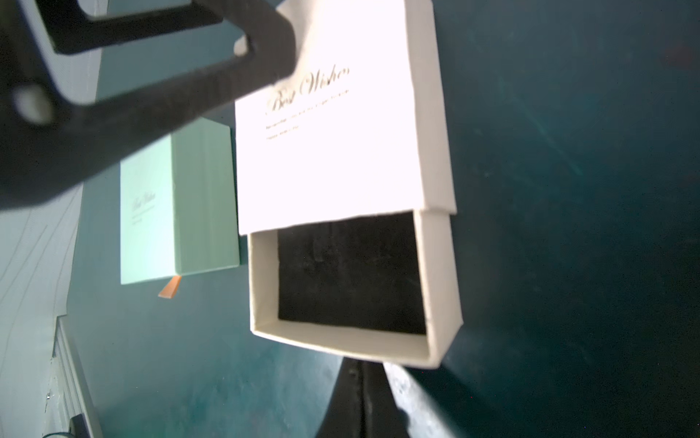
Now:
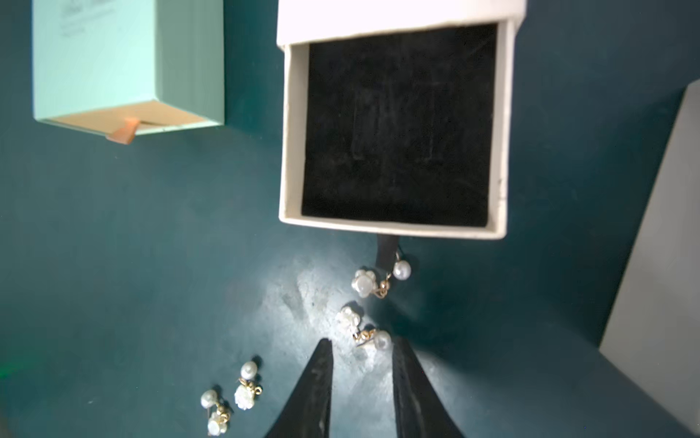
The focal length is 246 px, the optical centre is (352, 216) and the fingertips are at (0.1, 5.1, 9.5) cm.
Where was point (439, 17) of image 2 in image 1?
[352, 213]
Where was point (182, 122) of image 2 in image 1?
[209, 272]
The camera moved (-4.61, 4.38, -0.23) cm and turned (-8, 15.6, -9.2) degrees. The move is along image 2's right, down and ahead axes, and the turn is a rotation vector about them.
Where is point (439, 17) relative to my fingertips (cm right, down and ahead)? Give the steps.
Match in image 1: (352, 213)
Lens distortion: small
Corrected for the turn = (352, 213) rotated by (8, -15.6, 9.2) degrees = (286, 172)
Shift in y = 172 - 17 = 155 px
Pixels from centre = 172 - 216 = -44 px
Depth = (focal length * move down - pixels from centre * move ahead) / shift = (246 * 4.38 - (-44) * (-0.23)) / 155 = (1077.48 - 10.12) / 155 = 1067.36 / 155 = 6.9 cm
Right of the camera ~ 2.4 cm
Down from the camera ~ -5.2 cm
From the fingertips = (right, down, depth) - fingertips = (2.4, -5.2, 6.9) - (0.1, 5.1, 9.5) = (2.3, -10.3, -2.6) cm
Would closing now pinch that exact spot? no
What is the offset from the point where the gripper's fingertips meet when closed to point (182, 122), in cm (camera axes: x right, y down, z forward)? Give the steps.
Match in image 1: (209, 272)
Lens distortion: small, but non-square pixels can throw off triangulation
Depth ~ 14.0 cm
Right of the camera ~ -9.7 cm
Down from the camera ~ -5.0 cm
From the fingertips = (right, down, depth) - fingertips = (-9.7, -5.0, 14.0) - (0.1, 5.1, 9.5) = (-9.8, -10.1, 4.5) cm
Would closing now pinch that exact spot? no
